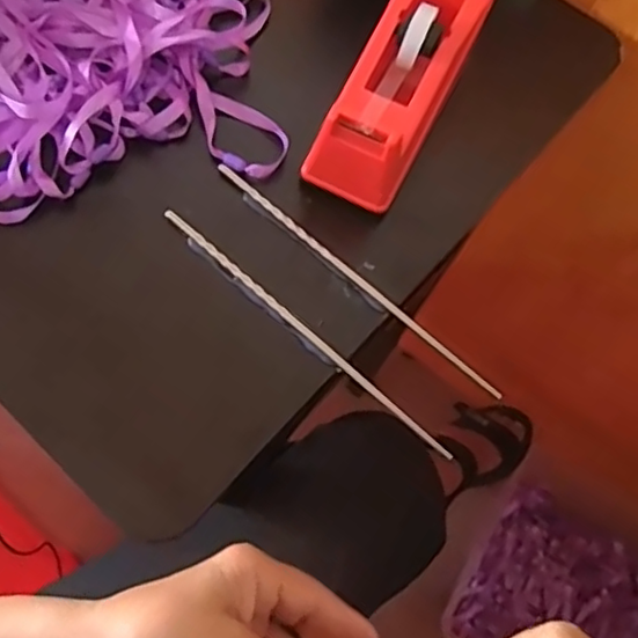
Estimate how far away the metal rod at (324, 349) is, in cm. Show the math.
Edge pixels: (165, 213), (450, 460)
True span ≈ 22.5 cm
Span in the image = √((450 − 165)² + (460 − 213)²) = 377 px
Focal length ≈ 700 px
Depth = focal length × true span ÷ span in the image = 700 × 22.5 ÷ 377 = 41.8 cm
